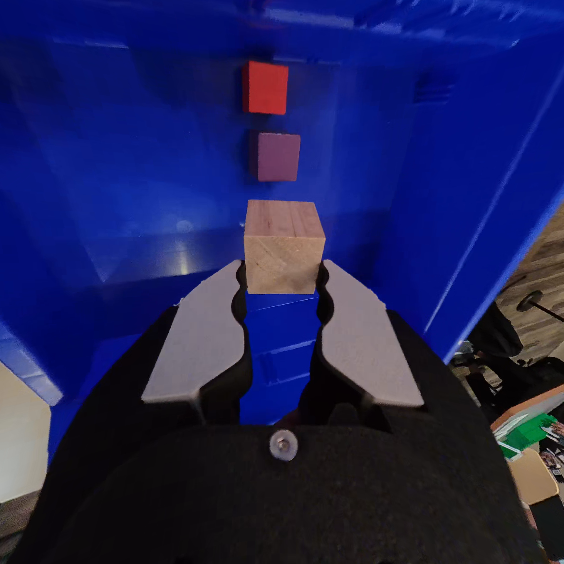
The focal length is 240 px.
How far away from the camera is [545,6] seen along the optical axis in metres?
0.085

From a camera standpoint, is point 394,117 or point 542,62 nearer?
point 542,62

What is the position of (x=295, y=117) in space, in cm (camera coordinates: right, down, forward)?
(0.9, -10.5, 15.1)

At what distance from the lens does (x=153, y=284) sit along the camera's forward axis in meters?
0.186

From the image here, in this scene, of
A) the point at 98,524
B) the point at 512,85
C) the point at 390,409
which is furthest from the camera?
the point at 512,85

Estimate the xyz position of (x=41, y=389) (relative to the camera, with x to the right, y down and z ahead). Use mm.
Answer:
(-151, 67, 148)

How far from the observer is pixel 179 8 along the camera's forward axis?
8.3cm

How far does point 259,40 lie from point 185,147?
0.213 ft

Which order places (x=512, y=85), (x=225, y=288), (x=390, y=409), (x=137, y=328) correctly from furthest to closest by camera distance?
1. (x=137, y=328)
2. (x=512, y=85)
3. (x=225, y=288)
4. (x=390, y=409)

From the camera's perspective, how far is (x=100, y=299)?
178 mm

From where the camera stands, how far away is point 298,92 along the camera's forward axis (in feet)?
0.474

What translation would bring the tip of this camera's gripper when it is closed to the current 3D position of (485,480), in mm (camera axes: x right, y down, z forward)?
(41, 51, -95)

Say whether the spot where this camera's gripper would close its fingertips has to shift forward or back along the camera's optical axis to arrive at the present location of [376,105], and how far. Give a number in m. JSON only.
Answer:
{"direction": "forward", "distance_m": 0.019}

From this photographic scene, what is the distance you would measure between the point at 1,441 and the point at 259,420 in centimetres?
27.4

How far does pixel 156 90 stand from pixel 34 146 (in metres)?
0.069

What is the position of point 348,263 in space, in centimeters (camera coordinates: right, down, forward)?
(6.7, -1.9, 23.9)

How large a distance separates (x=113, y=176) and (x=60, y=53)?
0.172ft

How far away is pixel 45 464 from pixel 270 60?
447 millimetres

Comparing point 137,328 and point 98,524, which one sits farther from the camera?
point 137,328

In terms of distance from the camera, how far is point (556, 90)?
110 millimetres

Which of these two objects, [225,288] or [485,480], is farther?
[225,288]

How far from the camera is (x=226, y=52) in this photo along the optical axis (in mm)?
120

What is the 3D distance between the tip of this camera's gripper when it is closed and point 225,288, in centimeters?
5.0

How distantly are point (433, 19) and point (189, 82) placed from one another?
0.373 feet

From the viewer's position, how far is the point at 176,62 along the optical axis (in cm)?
12.0

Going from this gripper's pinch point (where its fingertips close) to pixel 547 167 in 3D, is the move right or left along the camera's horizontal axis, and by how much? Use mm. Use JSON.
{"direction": "right", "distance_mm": 132}

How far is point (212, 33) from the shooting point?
3.98 inches
